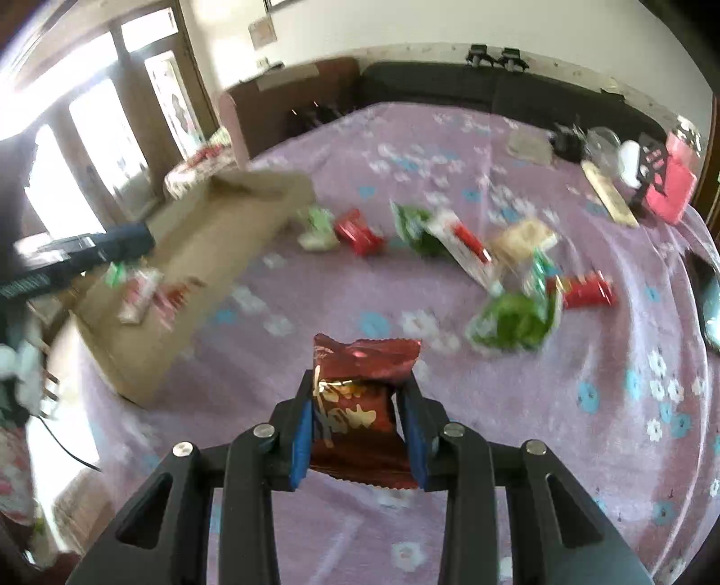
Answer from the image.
The dark red snack bag near x=360, y=396 closer than the box near x=216, y=252?
Yes.
From where this photo was taken, how far away is the spot at x=348, y=133? Use meters.
0.470m.
Which one is closer to the lens, the spot at x=339, y=525 or the spot at x=226, y=200, in this image?
The spot at x=339, y=525.
